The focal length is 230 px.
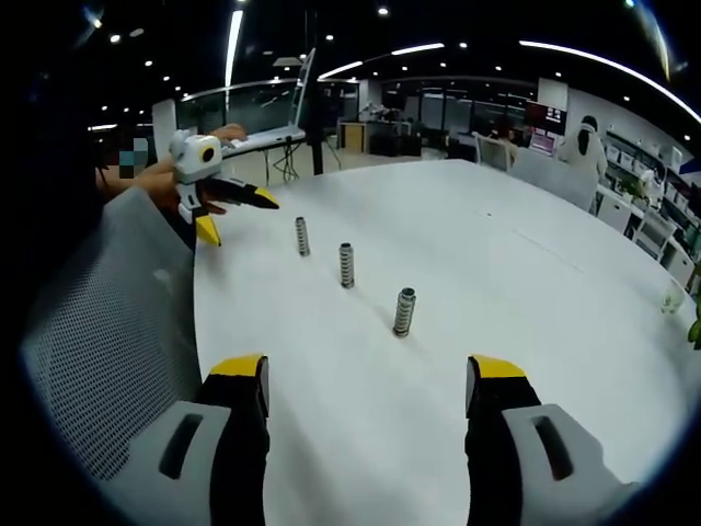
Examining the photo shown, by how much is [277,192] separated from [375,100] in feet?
19.276

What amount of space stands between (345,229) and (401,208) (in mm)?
158

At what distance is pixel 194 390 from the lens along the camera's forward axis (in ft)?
0.579

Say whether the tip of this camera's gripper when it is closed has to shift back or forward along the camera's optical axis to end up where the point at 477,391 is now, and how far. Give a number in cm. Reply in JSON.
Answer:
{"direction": "back", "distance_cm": 5.5}

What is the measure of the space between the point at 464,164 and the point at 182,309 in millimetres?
1217

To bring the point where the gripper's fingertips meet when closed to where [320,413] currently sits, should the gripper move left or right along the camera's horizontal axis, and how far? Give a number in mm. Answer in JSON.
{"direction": "left", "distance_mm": 36}

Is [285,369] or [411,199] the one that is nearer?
[285,369]

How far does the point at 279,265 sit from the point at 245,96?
5687 millimetres

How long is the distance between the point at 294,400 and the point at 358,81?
664.4cm

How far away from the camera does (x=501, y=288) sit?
283 mm

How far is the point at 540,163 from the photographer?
32.45 inches

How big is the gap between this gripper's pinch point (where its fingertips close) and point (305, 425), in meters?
0.091

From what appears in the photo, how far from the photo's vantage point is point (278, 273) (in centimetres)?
31.4

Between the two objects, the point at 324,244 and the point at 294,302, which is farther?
the point at 324,244

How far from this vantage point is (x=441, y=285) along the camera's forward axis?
0.292 meters

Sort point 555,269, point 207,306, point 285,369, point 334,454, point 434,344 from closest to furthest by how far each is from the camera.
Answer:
point 334,454 → point 285,369 → point 434,344 → point 207,306 → point 555,269

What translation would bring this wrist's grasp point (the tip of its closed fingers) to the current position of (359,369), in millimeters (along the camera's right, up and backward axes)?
(-3, -39, -72)

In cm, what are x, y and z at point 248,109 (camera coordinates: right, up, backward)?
(-250.4, 340.3, -398.8)

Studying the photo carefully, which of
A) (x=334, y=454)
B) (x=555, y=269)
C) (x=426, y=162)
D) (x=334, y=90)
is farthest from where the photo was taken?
(x=334, y=90)

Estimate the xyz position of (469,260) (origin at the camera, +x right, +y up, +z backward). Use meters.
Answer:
(0.174, 0.000, -0.340)

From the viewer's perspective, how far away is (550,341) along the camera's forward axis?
19.9 cm

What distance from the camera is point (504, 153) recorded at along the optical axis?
1791 millimetres

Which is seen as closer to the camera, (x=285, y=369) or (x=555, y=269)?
(x=285, y=369)

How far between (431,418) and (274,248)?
332 mm

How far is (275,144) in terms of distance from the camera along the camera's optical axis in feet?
1.721

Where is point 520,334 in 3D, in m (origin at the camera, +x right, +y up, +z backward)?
(0.190, -0.088, -0.215)

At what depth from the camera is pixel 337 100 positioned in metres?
4.997
